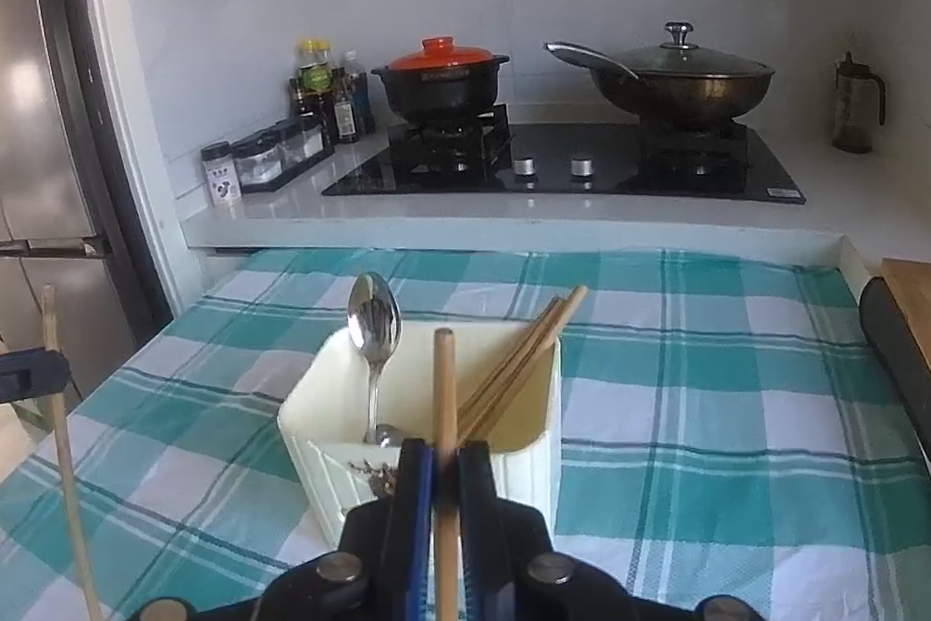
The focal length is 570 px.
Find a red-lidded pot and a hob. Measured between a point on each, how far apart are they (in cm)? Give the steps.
Red-lidded pot: at (440, 80), depth ~ 90.6 cm
Hob: at (569, 167), depth ~ 86.9 cm
Difference in the image plane ~ 26.1 cm
Depth difference = 90.6 - 86.9 = 3.7 cm
Straight-line distance = sqrt(difference in the image plane**2 + depth difference**2) = sqrt(26.1**2 + 3.7**2) = 26.4 cm
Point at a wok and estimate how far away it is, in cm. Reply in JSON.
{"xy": [682, 85], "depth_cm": 72.7}
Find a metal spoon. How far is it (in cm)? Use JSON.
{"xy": [377, 326], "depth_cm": 39.6}
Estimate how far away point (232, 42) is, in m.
1.001
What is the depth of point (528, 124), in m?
1.177
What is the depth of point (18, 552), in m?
0.377
